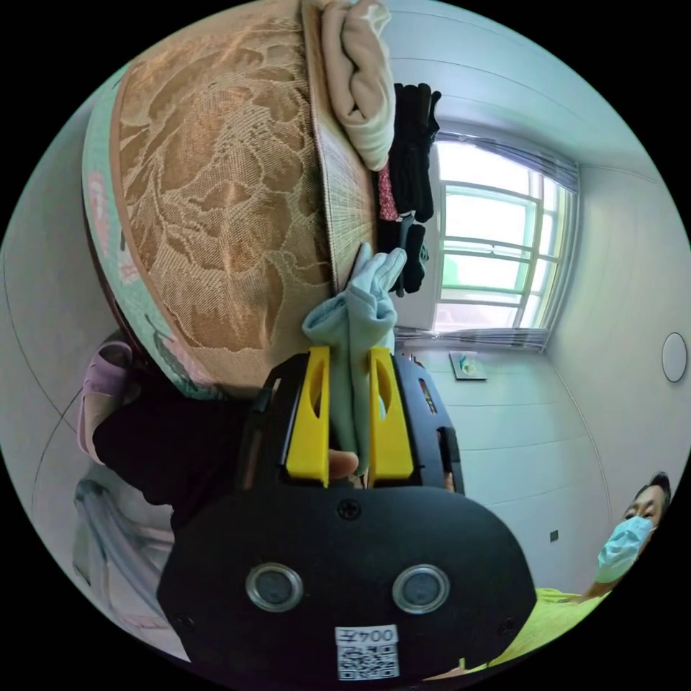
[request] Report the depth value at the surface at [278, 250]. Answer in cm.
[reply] 14.7
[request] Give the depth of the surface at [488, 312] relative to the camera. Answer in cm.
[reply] 275.6
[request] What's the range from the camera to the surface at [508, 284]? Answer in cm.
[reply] 240.2
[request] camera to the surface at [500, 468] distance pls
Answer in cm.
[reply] 157.2
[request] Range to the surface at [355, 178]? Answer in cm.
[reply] 28.4
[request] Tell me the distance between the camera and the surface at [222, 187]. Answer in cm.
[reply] 10.0
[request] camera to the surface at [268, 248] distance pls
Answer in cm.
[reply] 14.2
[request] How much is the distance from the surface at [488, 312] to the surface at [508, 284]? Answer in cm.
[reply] 55.8
